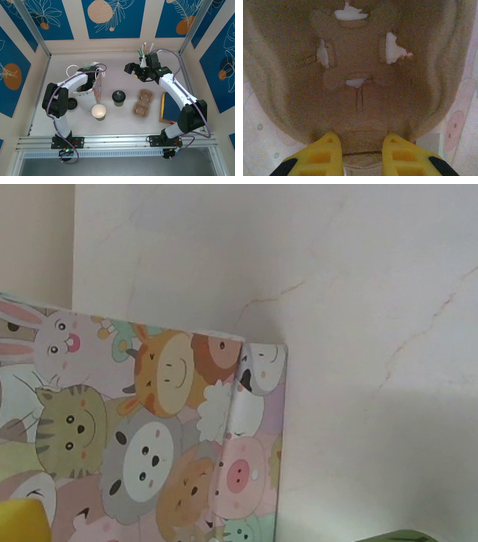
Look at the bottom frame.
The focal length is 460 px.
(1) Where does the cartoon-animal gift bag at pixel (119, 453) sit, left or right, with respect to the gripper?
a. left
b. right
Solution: a
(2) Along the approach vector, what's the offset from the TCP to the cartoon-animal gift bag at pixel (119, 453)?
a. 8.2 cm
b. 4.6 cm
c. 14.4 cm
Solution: c
